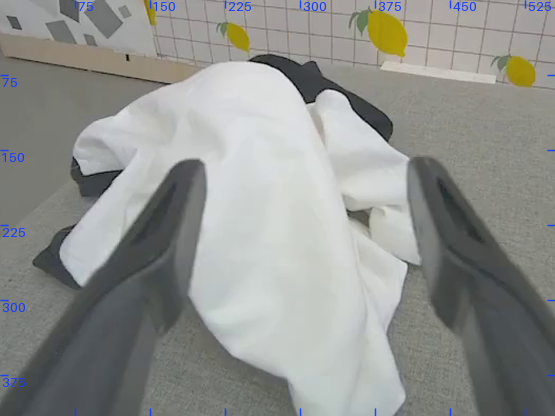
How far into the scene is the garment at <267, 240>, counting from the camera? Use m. 0.241 m
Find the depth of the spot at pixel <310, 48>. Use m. 1.056 m
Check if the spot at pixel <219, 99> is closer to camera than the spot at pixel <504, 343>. no
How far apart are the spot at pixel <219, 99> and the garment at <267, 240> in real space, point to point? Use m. 0.083 m
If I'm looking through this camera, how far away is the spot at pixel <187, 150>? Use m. 0.268 m
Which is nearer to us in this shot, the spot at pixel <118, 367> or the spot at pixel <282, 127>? the spot at pixel <118, 367>
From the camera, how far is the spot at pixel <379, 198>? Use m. 0.291 m
